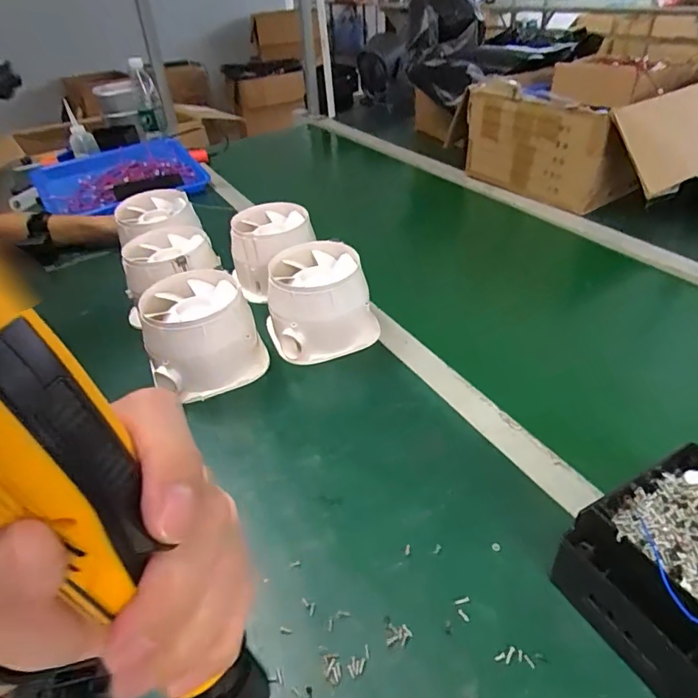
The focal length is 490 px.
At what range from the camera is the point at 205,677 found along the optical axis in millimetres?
162

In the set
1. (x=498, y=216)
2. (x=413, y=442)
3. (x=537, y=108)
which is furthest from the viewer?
(x=498, y=216)

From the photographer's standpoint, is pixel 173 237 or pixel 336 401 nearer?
pixel 336 401

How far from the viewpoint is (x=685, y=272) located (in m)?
0.718

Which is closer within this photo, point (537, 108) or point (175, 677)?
point (175, 677)

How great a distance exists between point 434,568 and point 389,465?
0.111m

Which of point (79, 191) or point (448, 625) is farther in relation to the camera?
point (79, 191)

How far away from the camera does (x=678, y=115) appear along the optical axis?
80.4 centimetres

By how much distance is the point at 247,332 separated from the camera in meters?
0.575

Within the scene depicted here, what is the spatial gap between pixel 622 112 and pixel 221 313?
0.656 m

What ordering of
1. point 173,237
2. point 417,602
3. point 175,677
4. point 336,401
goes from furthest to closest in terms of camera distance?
point 173,237 > point 336,401 > point 417,602 > point 175,677

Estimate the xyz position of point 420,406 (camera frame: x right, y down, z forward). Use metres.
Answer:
(0.078, 0.062, 0.533)

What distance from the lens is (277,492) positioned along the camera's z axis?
470 millimetres

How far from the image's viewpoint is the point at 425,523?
424 millimetres

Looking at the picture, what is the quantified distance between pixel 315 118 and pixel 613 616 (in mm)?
1617

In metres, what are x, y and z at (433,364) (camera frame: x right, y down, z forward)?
(0.102, 0.018, 0.597)

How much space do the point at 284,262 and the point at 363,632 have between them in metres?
0.433

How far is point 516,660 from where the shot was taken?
33.7cm

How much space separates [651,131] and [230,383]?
743mm

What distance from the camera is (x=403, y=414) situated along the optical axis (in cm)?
52.9

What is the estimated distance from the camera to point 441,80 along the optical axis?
118.2 centimetres

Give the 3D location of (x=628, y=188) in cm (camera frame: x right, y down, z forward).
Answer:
(48.2, -27.6, 85.1)

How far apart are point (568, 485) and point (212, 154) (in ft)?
4.373
